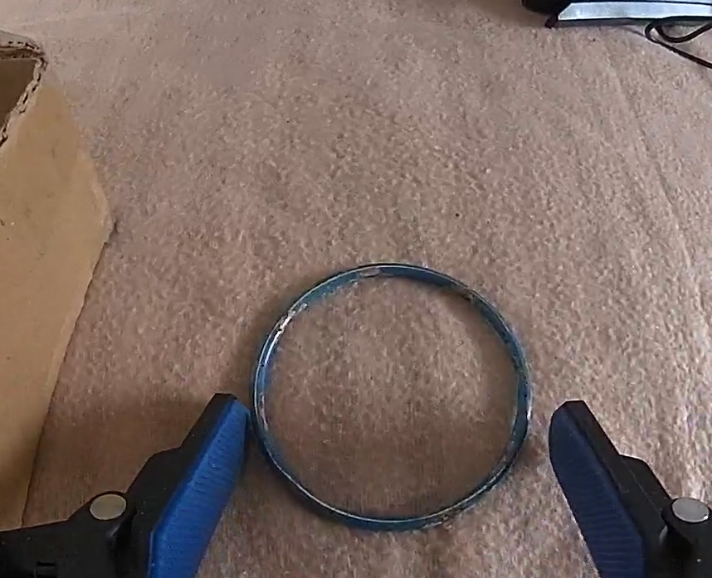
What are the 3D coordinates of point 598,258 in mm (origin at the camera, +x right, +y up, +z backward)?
(76, 9, -149)

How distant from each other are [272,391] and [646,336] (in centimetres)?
10.9

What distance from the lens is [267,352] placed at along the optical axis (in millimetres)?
127

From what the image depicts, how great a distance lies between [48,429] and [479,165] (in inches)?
6.02

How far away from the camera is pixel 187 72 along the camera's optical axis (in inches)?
6.99

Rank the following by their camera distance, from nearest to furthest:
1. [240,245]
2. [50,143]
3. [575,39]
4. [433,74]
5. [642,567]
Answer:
[642,567] < [50,143] < [240,245] < [433,74] < [575,39]

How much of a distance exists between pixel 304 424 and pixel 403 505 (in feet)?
0.10

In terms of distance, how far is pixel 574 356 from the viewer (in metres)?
0.13

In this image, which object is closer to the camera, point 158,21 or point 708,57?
point 158,21

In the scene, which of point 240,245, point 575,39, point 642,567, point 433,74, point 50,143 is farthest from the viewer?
point 575,39

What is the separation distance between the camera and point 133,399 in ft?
0.39

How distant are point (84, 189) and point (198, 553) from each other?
0.299ft

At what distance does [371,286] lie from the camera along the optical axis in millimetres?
139

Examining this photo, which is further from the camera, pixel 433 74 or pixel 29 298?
pixel 433 74

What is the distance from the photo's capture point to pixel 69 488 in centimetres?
10.6

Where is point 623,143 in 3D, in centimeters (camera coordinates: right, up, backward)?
(10.6, 5.8, -17.9)

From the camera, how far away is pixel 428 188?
15.7 centimetres

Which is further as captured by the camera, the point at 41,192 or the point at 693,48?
the point at 693,48

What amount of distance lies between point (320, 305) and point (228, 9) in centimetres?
15.3

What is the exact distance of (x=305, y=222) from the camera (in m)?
0.15

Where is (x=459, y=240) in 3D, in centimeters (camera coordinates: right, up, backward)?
(3.0, 1.4, -14.8)

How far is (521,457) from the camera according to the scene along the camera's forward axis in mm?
118

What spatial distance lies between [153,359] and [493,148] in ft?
0.42
